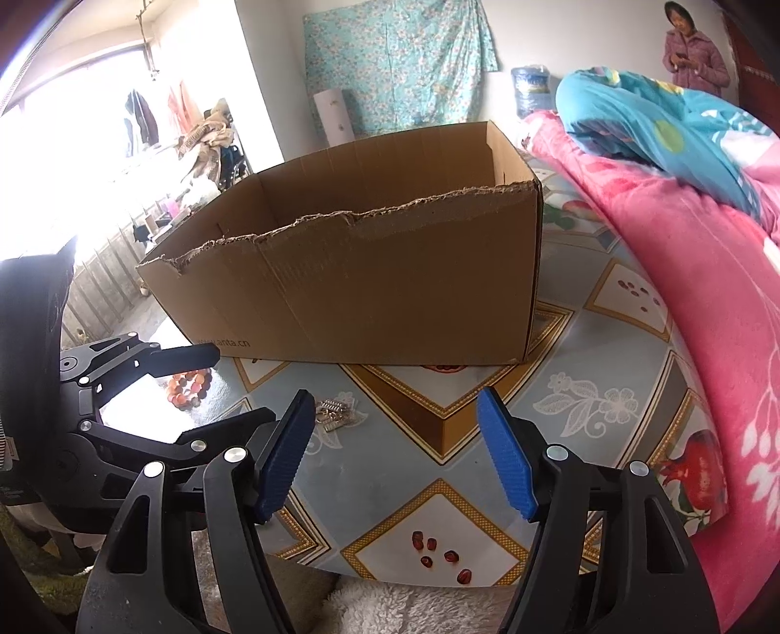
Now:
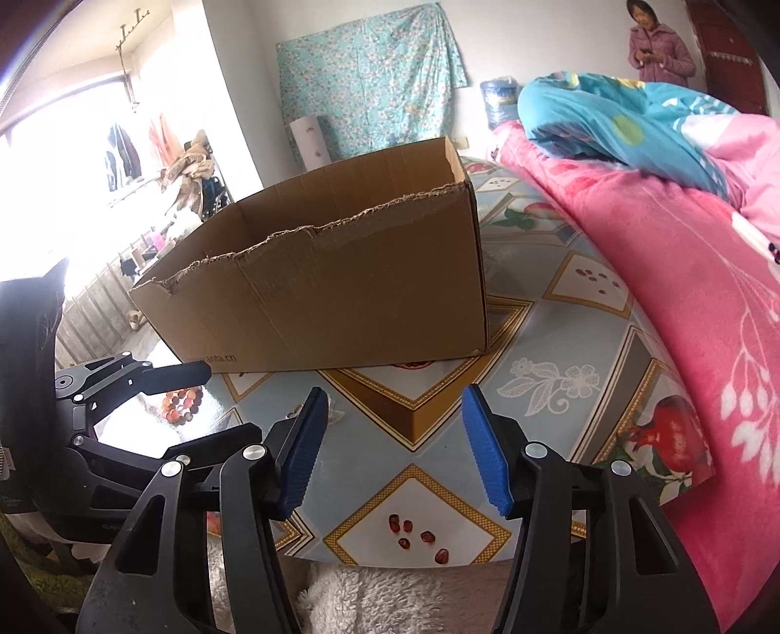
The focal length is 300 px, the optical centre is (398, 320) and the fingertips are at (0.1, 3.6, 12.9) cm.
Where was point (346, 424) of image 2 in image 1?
[369, 427]
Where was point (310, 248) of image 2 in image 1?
[345, 236]
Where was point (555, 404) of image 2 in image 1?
[592, 427]
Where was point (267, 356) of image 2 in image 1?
[284, 345]
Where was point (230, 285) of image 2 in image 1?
[247, 268]
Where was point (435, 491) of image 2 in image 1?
[462, 510]
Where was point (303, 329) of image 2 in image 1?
[328, 323]
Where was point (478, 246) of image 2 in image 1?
[537, 249]
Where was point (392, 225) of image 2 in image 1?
[446, 219]
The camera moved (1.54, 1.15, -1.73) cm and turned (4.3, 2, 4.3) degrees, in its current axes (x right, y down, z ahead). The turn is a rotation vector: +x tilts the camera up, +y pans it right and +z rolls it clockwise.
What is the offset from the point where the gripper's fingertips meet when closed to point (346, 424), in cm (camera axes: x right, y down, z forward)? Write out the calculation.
Same point in image 1: (369, 427)
Lens distortion: small
Corrected for the turn = (369, 427) rotated by (-4.3, -2, -4.3) degrees = (367, 456)
Shift in y = 456 - 424 = 32 px
Pixels from centre = 456 - 320 = 136 px
Depth = (focal length * move down - pixels from centre * move ahead) / shift = (300 * 1.15 - 136 * (-1.73)) / 32 = (345 - (-235.28)) / 32 = 580.28 / 32 = 18.1 cm
Right of the camera ~ -3.3 cm
Down from the camera ~ 6.6 cm
From the fingertips = (right, down, depth) - fingertips = (-3.3, 6.6, 18.1) - (0.1, 3.6, 12.9) = (-3.4, 3.0, 5.2) cm
Is that point where the fingertips would close? no
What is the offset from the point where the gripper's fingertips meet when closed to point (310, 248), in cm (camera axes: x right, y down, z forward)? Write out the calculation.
Same point in image 1: (345, 236)
Lens distortion: too large to triangulate
Depth by eye ~ 14.8 cm
Right of the camera ~ -4.6 cm
Down from the camera ~ -3.7 cm
From the fingertips = (right, down, depth) - fingertips = (-4.6, -3.7, 14.8) - (0.1, 3.6, 12.9) = (-4.7, -7.3, 1.9) cm
Is that point where the fingertips would close? no
